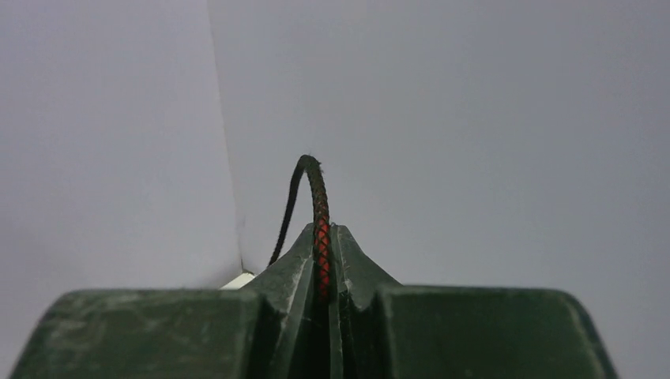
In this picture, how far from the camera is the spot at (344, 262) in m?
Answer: 0.097
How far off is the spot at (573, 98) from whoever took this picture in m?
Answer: 0.390
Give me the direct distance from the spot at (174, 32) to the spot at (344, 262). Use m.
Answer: 0.731
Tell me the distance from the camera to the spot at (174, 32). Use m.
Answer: 0.669
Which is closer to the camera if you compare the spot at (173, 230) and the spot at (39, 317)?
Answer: spot at (39, 317)
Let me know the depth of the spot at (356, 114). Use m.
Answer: 0.580
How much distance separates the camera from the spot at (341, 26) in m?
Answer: 0.541
